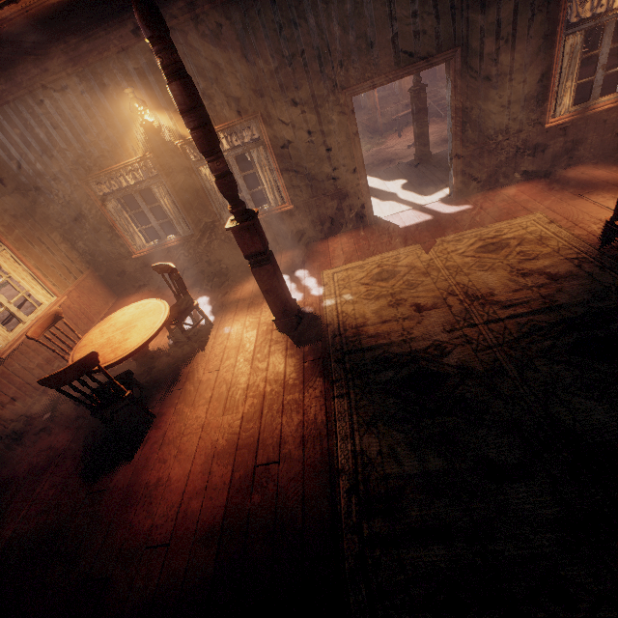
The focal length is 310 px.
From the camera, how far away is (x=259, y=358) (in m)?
4.18

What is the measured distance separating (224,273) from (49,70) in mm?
4022

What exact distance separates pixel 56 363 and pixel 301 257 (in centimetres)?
484

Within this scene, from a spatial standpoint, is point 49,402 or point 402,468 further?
point 49,402

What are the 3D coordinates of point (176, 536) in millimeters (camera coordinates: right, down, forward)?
(-1175, 2012, 2734)

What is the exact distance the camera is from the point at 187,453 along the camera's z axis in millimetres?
3363

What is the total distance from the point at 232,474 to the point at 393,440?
5.21 feet

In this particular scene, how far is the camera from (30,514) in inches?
133

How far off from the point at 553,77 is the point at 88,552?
843 cm

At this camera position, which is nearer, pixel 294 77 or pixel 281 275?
pixel 281 275

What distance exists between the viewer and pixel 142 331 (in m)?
4.06

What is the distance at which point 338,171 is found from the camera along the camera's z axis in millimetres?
5645

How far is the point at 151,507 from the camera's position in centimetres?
301

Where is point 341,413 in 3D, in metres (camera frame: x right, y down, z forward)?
(0.33, 1.06, 3.12)

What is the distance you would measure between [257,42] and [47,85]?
335 cm

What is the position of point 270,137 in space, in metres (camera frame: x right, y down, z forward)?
(-0.65, -2.94, 5.30)

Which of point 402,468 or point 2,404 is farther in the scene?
point 2,404

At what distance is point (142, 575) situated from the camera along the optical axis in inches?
102

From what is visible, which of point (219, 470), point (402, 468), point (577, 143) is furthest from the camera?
point (577, 143)

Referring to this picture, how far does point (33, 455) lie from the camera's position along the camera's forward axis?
4.08 metres

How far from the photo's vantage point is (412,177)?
24.3 feet

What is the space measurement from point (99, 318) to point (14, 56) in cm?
445

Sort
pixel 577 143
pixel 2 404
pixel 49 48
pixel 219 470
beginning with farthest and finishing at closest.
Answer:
pixel 577 143 → pixel 2 404 → pixel 49 48 → pixel 219 470
